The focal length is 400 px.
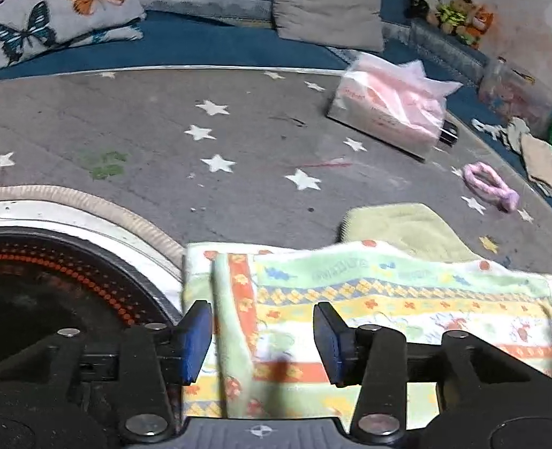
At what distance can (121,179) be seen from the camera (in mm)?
278

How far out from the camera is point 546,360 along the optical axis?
0.235 metres

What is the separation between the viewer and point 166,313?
21.7 cm

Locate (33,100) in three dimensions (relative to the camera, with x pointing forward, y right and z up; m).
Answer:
(0.320, -0.234, 0.119)

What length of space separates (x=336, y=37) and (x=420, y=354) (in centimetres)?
187.3

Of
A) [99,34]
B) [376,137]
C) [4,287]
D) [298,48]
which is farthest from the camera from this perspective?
[298,48]

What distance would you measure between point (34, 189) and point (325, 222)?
21.8 centimetres

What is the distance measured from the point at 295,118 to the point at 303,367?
28.6 centimetres

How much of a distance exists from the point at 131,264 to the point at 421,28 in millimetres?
2255

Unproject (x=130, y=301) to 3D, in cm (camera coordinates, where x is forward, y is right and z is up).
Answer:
(21.5, -8.3, -4.5)

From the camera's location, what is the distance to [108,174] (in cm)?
27.7

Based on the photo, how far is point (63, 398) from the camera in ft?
0.205

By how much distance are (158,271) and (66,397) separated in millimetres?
174

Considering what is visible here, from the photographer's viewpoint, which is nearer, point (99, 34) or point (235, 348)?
point (235, 348)

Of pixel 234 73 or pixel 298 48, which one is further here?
pixel 298 48

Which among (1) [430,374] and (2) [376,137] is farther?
(2) [376,137]

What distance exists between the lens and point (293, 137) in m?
0.379

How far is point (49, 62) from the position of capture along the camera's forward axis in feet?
3.301

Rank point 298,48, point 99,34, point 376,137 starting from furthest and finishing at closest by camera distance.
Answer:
point 298,48 > point 99,34 > point 376,137

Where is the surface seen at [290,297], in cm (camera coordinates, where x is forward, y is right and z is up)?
(22.1, 0.8, -4.1)

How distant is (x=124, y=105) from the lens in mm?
348

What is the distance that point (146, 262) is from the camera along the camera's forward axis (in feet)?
0.777

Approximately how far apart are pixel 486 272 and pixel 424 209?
0.245 feet
